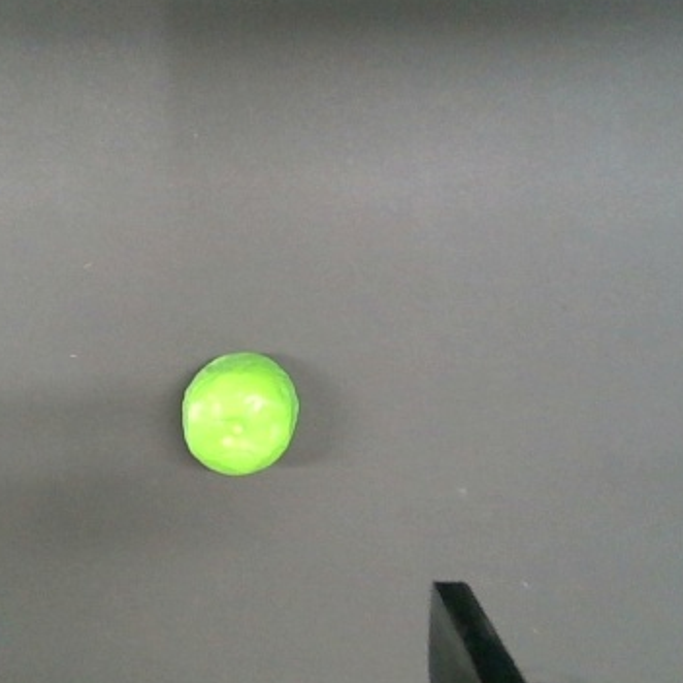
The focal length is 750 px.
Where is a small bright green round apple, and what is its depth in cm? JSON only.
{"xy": [239, 414], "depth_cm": 45.6}
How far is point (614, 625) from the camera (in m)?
0.555
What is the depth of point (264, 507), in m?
0.547
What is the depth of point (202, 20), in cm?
48.7
